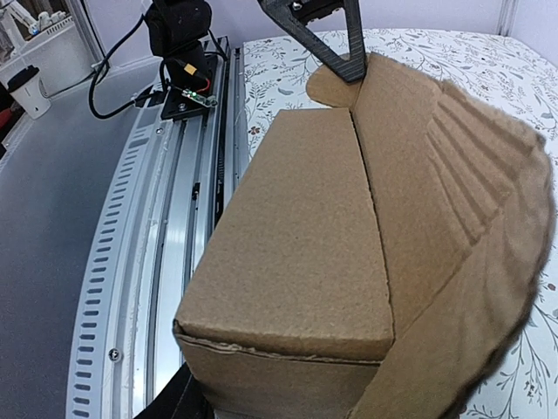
1. please estimate depth for point (239, 382)
1. 6.2 cm 2. 12.2 cm
1
2. Please report the distance between the lens and point (30, 151).
1. 22.0 cm 2. 77.1 cm 3. 11.7 cm 4. 41.2 cm
4
3. Is point (127, 137) at less than 75 cm from the camera?
1. No 2. Yes
2
4. depth of point (398, 250)
1. 6.6 cm 2. 3.1 cm 3. 14.3 cm
1
5. How far away from the viewer does point (311, 64) sit?
1. 77.6 cm 2. 43.5 cm
2
6. Point (323, 394) to point (30, 151), how far?
1. 39.1 cm 2. 25.2 cm 3. 94.7 cm 4. 60.9 cm
4
7. Work out how far point (57, 97) is from the camera's viewpoint.
1. 55.2 cm 2. 26.4 cm 3. 115.3 cm
1
8. How much distance separates the camera from point (323, 394)?
1. 6.1 cm 2. 3.2 cm 3. 11.8 cm
1
